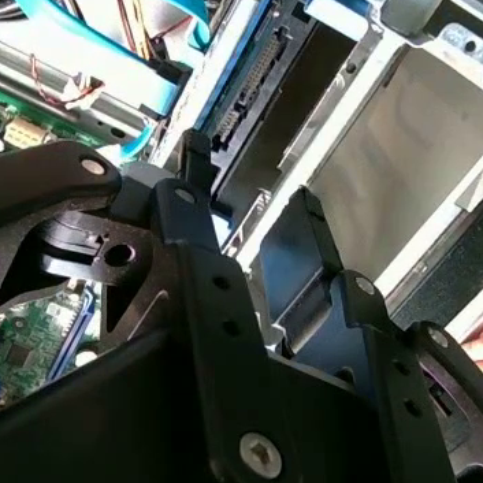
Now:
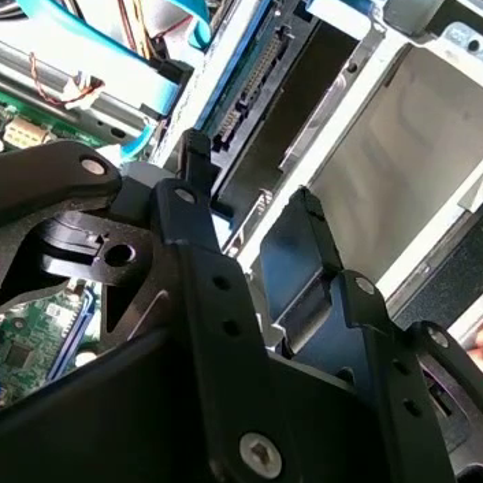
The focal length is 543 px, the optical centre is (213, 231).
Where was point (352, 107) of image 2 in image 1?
[350, 107]
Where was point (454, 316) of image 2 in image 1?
[452, 315]
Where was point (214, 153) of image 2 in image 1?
[213, 153]
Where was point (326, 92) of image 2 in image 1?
[324, 92]
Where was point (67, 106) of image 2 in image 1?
[67, 106]
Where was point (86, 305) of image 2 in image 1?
[86, 305]
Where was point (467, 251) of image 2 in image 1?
[464, 250]
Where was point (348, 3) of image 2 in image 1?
[345, 4]
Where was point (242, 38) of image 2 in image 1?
[241, 39]
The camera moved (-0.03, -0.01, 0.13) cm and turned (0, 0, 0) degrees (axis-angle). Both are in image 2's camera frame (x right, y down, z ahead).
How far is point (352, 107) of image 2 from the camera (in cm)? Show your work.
In image 1: (350, 107)
Lens distortion: small
Corrected for the turn = (350, 107) rotated by (0, 0, 0) degrees = (350, 107)
Disparity in x = 350 - 352 = -2 px, too small to triangulate
Estimated depth ~ 15.7 cm
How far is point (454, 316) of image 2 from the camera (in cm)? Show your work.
In image 1: (452, 315)
Lens distortion: small
Corrected for the turn = (452, 315) rotated by (0, 0, 0) degrees = (452, 315)
Disparity in x = 452 - 454 = -2 px, too small to triangulate
Estimated depth ~ 16.9 cm
